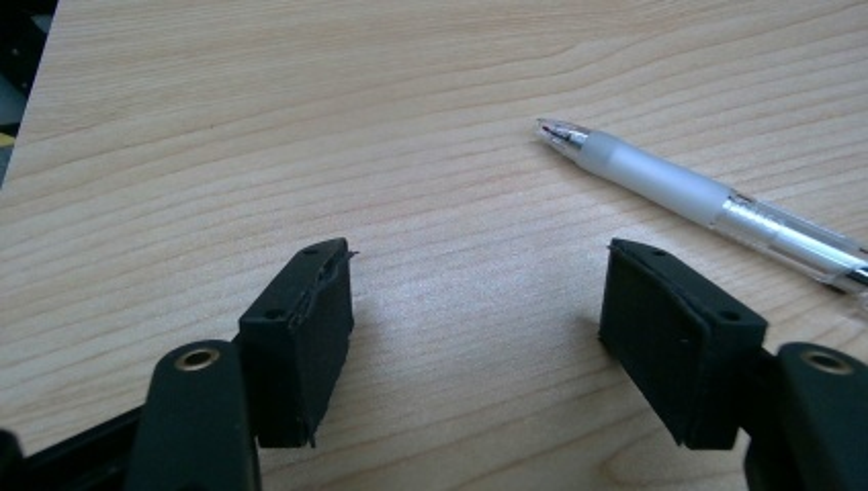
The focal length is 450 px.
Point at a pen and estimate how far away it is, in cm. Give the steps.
Pixel: (805, 246)
Edge pixels: (698, 223), (718, 183)
Span in the image = √((718 - 698)² + (223 - 183)²) = 45 px
Real span ≈ 1.2 cm
Distance = focal length × real span / span in the image = 450 × 1.2 / 45 = 12.0 cm
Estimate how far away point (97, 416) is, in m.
0.098
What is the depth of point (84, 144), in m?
0.138
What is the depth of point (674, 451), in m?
0.094
